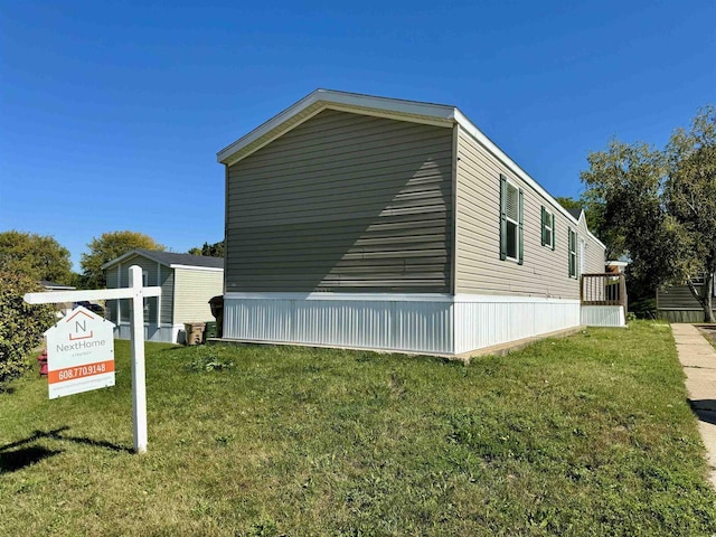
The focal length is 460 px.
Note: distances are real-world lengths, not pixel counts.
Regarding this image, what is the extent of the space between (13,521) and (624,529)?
139 inches

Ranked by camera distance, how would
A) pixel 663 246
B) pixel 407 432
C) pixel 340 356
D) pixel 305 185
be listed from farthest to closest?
1. pixel 663 246
2. pixel 305 185
3. pixel 340 356
4. pixel 407 432

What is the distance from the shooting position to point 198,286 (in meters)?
18.5

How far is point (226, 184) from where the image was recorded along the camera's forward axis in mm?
9750

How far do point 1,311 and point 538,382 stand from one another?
8211mm

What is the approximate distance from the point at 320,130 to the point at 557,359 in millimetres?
5839

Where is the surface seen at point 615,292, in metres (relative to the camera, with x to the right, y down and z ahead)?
(9.85, 0.92, 17.44)

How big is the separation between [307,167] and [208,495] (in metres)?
6.64

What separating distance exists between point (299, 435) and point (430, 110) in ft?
17.3

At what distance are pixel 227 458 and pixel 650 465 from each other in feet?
10.4

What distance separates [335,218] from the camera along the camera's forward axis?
8.25 metres

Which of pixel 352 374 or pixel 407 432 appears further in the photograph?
pixel 352 374

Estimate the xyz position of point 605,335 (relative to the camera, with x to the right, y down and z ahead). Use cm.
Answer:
(688, 185, 1267)

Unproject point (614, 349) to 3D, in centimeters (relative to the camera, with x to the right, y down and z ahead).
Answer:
(520, 164, 925)

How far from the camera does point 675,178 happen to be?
19703 mm

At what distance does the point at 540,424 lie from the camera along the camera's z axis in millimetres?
4180

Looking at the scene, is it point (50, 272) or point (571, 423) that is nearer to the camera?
point (571, 423)

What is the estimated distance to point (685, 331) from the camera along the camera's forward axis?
14.9 meters

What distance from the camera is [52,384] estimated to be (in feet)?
10.6

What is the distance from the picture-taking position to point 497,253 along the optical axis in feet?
28.4

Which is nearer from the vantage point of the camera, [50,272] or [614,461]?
[614,461]

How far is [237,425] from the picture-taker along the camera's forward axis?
438 cm

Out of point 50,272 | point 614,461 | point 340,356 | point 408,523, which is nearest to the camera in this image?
point 408,523
